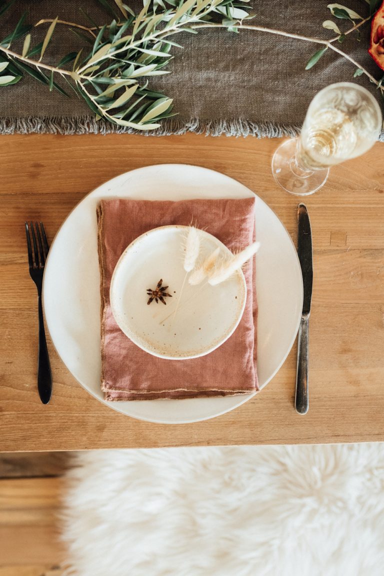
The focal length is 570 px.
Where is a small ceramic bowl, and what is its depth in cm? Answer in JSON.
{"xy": [190, 302], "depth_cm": 61.7}
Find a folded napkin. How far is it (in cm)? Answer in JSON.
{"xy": [151, 368], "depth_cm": 61.8}
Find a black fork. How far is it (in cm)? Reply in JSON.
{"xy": [37, 279], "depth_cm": 62.7}
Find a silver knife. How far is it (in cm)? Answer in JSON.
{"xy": [307, 307], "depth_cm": 64.5}
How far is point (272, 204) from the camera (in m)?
0.650
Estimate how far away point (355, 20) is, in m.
0.658
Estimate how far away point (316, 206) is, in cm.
65.6
